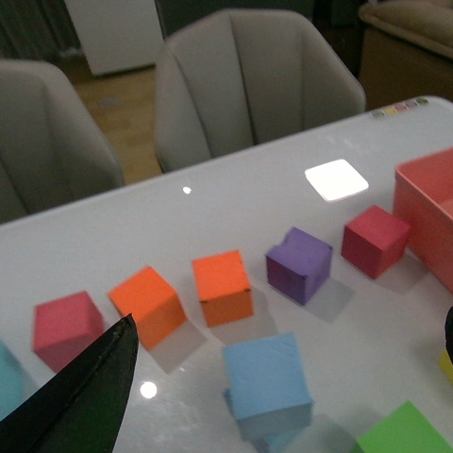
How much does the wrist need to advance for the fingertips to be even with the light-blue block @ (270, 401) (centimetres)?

around 10.5 cm

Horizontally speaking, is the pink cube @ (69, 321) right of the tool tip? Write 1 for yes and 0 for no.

0

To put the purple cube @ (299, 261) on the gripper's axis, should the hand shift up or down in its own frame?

down

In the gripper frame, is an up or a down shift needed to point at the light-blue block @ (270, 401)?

down

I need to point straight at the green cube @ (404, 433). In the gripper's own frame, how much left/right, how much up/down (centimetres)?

12.0 cm right, 22.3 cm down

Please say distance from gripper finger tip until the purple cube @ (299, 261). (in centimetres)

around 34.2 cm

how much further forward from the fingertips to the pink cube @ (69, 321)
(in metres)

around 0.224 m

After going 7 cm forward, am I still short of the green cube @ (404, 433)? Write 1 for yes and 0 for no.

1

